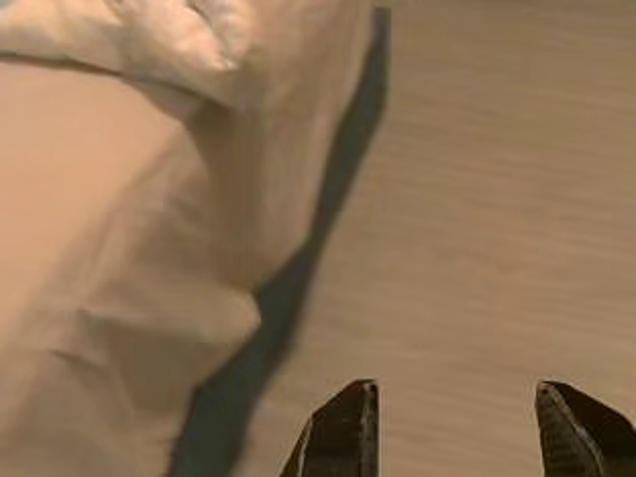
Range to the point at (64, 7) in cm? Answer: 85.6cm
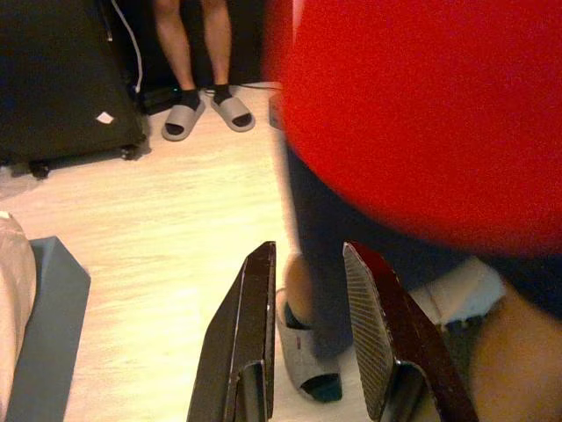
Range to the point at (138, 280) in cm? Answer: 96.9cm
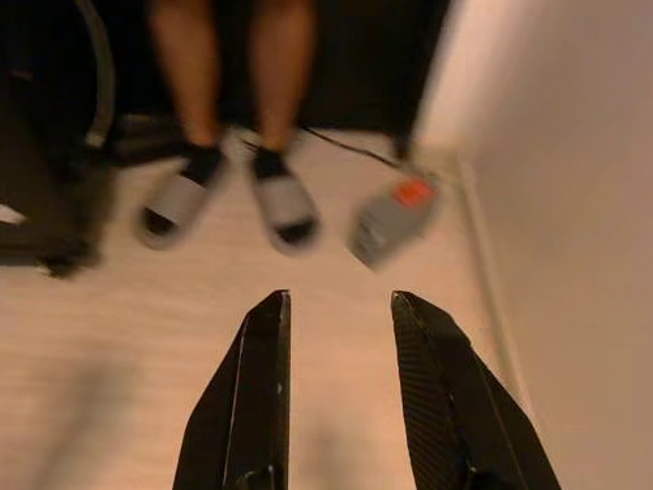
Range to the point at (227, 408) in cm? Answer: 7.6cm
